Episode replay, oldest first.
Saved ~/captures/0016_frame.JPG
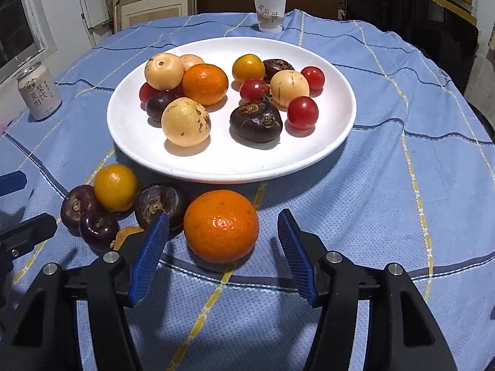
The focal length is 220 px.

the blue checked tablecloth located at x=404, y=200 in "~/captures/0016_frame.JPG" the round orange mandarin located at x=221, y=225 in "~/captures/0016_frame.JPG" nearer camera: The round orange mandarin.
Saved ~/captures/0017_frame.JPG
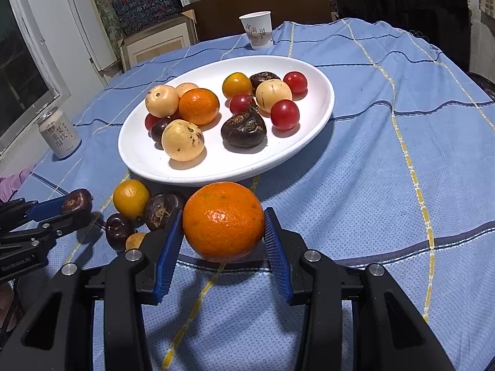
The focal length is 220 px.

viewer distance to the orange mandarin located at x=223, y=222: 10.4 cm.
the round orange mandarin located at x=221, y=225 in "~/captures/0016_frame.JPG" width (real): 4.4 cm.
